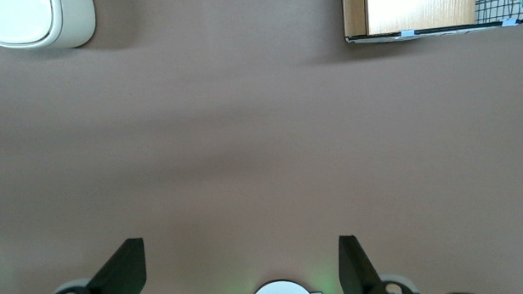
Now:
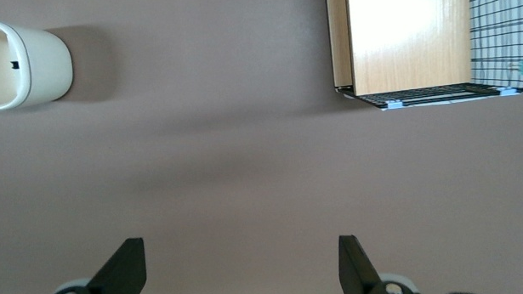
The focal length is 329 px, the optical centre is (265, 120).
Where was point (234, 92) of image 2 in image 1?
[250, 41]
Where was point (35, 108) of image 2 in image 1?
[59, 55]
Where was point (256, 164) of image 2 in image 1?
[269, 111]
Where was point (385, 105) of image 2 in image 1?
[398, 35]
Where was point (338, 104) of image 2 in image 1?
[349, 54]
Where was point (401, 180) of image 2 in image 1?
[405, 127]
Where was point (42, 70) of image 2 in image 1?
[71, 12]
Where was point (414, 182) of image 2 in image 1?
[417, 129]
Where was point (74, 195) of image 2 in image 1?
[96, 140]
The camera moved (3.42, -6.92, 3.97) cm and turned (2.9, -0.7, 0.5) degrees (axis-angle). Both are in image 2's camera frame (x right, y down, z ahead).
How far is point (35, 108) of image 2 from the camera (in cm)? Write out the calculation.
Same point in image 1: (59, 55)
Lens distortion: small
With the camera's turn undone = (59, 55) rotated by (-2.9, 0.7, -0.5) degrees = (66, 74)
Disparity in y = 74 - 108 = -34 px
Pixels from centre = 74 - 120 = -46 px
Depth = (focal length × move down - pixels from centre × move ahead) / disparity = (329 × (-6.92) - (-46) × 3.97) / (-34) = (-2276.68 - (-182.62)) / (-34) = -2094.06 / (-34) = 61.6 cm
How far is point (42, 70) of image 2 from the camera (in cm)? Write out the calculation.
Same point in image 1: (71, 12)
Lens distortion: small
With the camera's turn undone = (71, 12) rotated by (-2.9, 0.7, -0.5) degrees = (78, 32)
Disparity in y = 32 - 70 = -38 px
Pixels from centre = 32 - 120 = -88 px
Depth = (focal length × move down - pixels from centre × move ahead) / disparity = (329 × (-6.92) - (-88) × 3.97) / (-38) = (-2276.68 - (-349.36)) / (-38) = -1927.32 / (-38) = 50.7 cm
